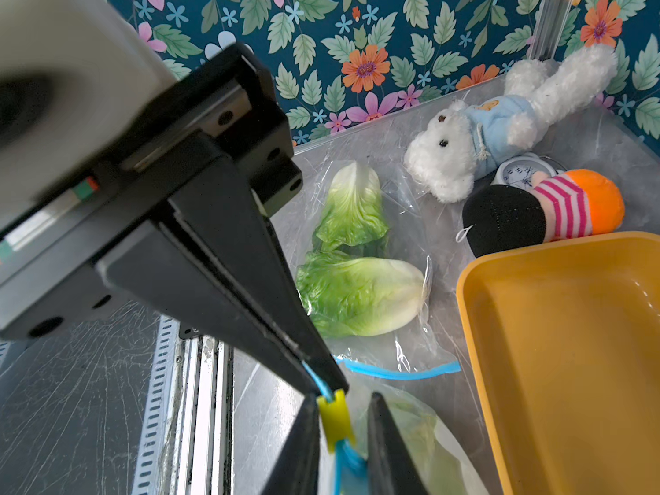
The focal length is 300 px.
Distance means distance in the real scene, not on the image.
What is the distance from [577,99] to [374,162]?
12.61 inches

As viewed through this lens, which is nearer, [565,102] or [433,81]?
[565,102]

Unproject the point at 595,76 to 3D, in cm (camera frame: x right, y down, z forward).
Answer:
(35.9, -21.6, 38.8)

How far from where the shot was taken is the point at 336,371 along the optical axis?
0.10 metres

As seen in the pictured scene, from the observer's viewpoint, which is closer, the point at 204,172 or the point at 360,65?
the point at 204,172

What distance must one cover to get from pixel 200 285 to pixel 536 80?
1.978 feet

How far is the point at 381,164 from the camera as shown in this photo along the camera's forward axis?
0.59 m

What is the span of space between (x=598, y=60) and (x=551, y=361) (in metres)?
0.37

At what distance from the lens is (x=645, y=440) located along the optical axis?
0.30 meters

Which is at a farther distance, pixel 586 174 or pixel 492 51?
pixel 492 51

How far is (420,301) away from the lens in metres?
0.40

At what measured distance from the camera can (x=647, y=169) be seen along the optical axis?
441 mm

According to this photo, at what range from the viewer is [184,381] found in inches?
18.45

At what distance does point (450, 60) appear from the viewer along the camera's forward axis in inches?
24.30

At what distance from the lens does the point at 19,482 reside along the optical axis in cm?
46.1

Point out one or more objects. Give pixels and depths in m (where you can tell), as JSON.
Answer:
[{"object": "blue zipper strip", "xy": [343, 455]}, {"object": "yellow slider", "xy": [336, 418], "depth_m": 0.092}]

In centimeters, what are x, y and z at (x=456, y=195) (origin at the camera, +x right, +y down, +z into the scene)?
(19.1, -7.4, 44.2)

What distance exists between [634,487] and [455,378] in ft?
0.58
